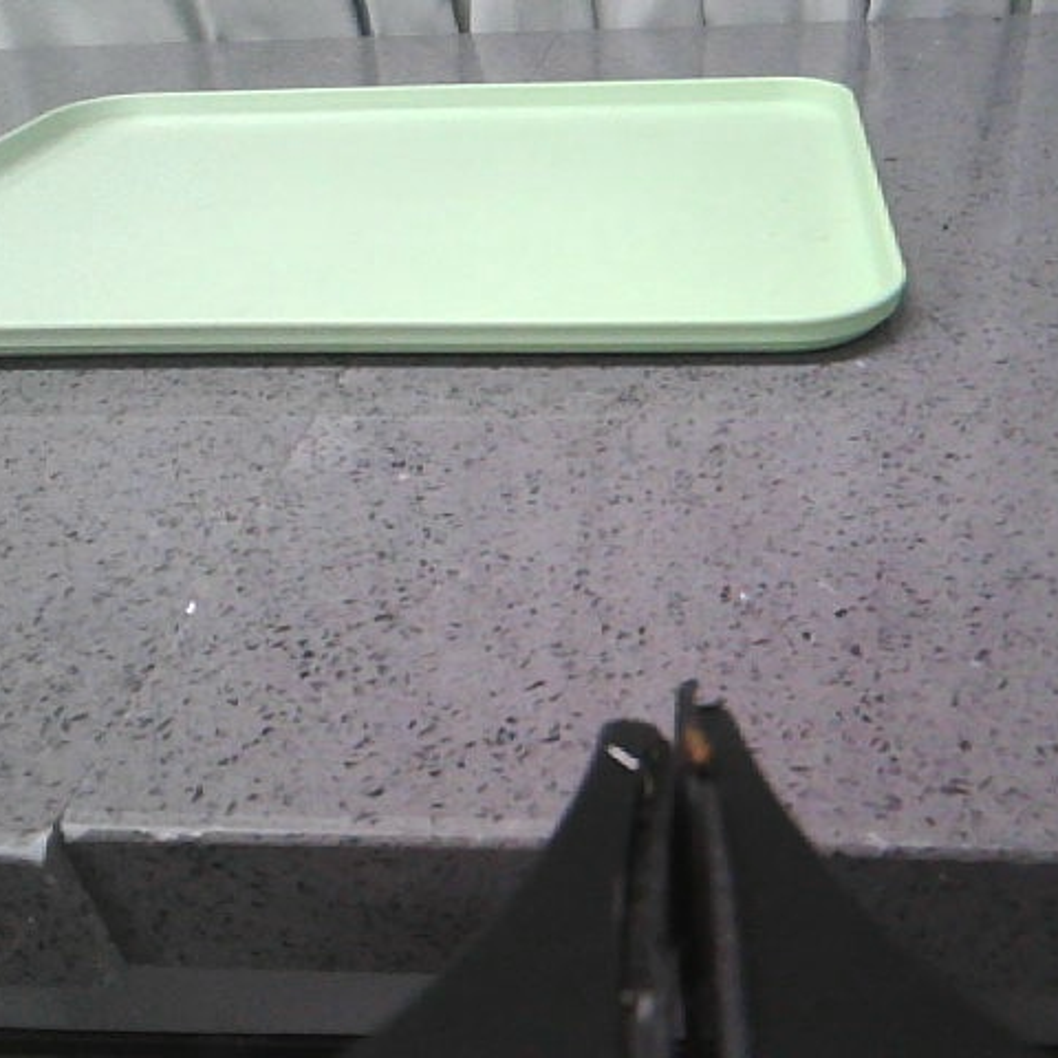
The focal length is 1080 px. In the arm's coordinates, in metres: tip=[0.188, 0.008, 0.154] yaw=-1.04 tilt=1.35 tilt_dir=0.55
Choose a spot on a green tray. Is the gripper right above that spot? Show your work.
Green tray: pixel (417, 210)
Where the gripper would land: below the image
Error right in the image ≈ -0.095 m
Error up in the image ≈ 0.322 m
Image right, in the arm's axes = (cos(yaw), sin(yaw)) = (cos(-1.04), sin(-1.04)) = (0.506, -0.862)
Image up, in the arm's axes = (-sin(yaw), cos(yaw)) = (0.862, 0.506)
Move = error right · image right + error up · image up = -0.095 · (0.506, -0.862) + 0.322 · (0.862, 0.506) = (0.229, 0.245) m
Target = tip + move = (0.188, 0.008) + (0.229, 0.245) = (0.417, 0.253) m
Distance to move = √(0.229² + 0.245²) = 0.335 m
Lined up (within 0.02 m)? 0.335 ≥ 0.02, so no
